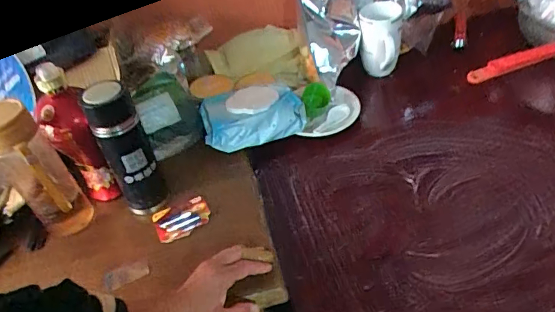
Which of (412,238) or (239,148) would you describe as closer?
(412,238)

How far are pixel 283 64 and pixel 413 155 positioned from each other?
1.186ft

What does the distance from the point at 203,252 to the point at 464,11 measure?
0.786 m

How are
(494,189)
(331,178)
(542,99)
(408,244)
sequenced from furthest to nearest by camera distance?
(542,99) → (331,178) → (494,189) → (408,244)

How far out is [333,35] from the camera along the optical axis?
3.073 ft

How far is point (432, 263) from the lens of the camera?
59.8 cm

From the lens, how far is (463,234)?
62.5 cm

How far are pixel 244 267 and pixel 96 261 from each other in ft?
0.900

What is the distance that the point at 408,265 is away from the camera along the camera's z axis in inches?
23.49

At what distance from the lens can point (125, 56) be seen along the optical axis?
0.852 m

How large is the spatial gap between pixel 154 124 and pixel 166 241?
21.5cm

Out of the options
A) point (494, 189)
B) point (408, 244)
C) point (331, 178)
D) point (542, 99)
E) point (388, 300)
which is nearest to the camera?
point (388, 300)

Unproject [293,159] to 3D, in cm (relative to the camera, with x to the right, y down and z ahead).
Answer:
(2.8, 0.7, 78.6)

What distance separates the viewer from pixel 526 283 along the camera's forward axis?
0.551 m

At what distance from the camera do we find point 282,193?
76.4 cm

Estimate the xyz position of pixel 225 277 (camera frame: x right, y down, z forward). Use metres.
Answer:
(-0.062, 0.145, 0.530)

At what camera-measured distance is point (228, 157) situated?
31.03 inches

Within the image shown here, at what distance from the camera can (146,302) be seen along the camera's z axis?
54.4cm

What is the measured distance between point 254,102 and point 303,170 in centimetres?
15.3

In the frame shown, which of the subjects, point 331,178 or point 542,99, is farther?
point 542,99

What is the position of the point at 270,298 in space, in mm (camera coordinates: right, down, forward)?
(-9, 184, 574)

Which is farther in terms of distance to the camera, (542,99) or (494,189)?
(542,99)

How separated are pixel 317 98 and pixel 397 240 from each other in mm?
338
